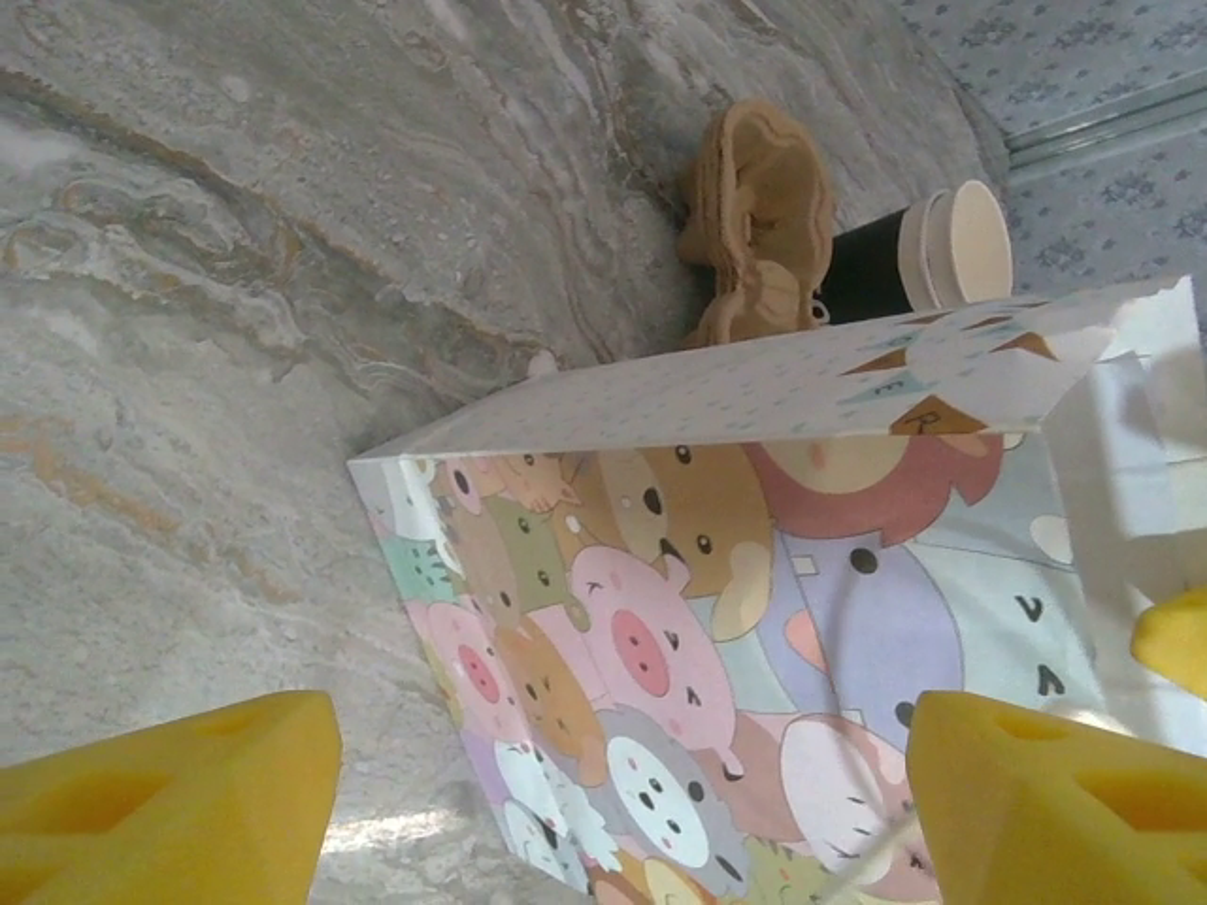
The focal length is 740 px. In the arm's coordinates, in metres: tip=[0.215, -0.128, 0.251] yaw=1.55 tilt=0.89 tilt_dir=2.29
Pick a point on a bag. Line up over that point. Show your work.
Bag: pixel (689, 574)
Going straight down, the gripper lands at: (187, 599)
Gap right in the picture ≈ 0.077 m
Gap up in the picture ≈ 0.014 m
Picture right, in the arm's axes = (cos(yaw), sin(yaw)) = (cos(1.55), sin(1.55)) = (0.021, 1.000)
Picture up, in the arm's axes = (-sin(yaw), cos(yaw)) = (-1.000, 0.021)
Move = gap right · picture right + gap up · picture up = 0.077 · (0.021, 1.000) + 0.014 · (-1.000, 0.021) = (-0.012, 0.077) m
Target = tip + move = (0.215, -0.128) + (-0.012, 0.077) = (0.203, -0.051) m
Distance to move = √((-0.012)² + 0.077²) = 0.078 m
Lined up to begin with (within 0.02 m)? 0.078 ≥ 0.02, so no
